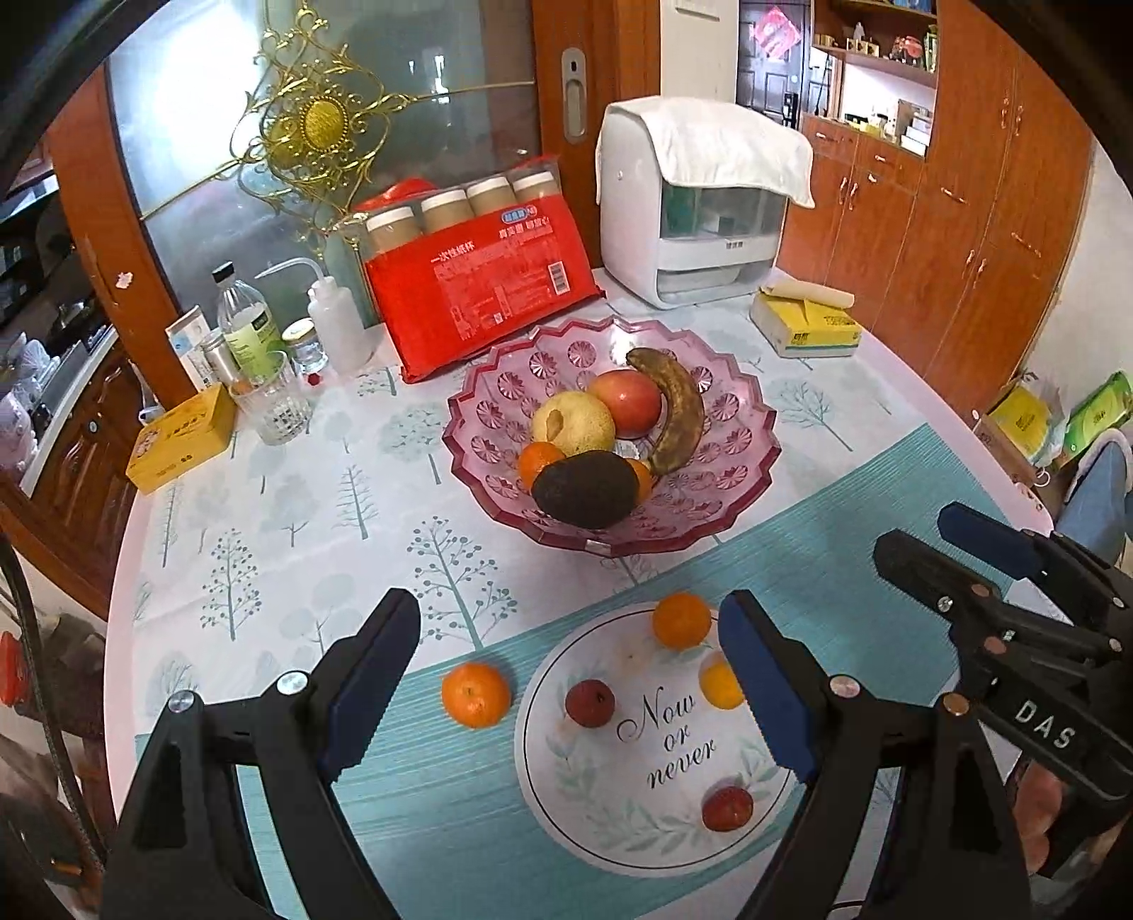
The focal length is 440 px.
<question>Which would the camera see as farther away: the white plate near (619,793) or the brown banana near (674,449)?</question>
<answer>the brown banana</answer>
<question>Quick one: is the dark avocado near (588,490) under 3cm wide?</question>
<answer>no</answer>
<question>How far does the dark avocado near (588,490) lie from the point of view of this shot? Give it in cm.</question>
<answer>28.5cm</answer>
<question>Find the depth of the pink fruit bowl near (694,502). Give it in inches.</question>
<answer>13.0in</answer>
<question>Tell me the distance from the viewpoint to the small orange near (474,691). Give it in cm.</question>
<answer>24.5cm</answer>
